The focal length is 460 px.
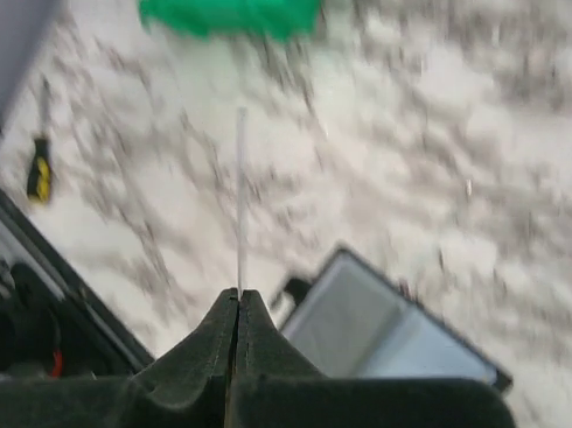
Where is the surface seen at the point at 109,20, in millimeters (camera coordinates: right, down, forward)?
(-200, -219, 516)

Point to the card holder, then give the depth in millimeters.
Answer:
(389, 332), 347 millimeters

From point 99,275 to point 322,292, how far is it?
0.262 meters

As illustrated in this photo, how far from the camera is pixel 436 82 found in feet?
1.185

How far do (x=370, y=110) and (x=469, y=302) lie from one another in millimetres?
168

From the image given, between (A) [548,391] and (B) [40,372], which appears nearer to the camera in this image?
(A) [548,391]

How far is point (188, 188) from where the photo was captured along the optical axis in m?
0.449

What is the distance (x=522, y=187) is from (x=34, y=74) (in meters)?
0.560

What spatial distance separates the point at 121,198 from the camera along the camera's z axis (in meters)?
0.485

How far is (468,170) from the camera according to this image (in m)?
0.345

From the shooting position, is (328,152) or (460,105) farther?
(328,152)

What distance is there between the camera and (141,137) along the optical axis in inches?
18.89

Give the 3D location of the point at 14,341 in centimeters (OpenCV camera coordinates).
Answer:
(-27.5, 12.9, 44.0)

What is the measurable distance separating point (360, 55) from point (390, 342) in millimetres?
233

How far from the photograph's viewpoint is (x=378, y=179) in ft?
1.221

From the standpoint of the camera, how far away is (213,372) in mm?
79

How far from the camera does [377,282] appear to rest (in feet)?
1.171
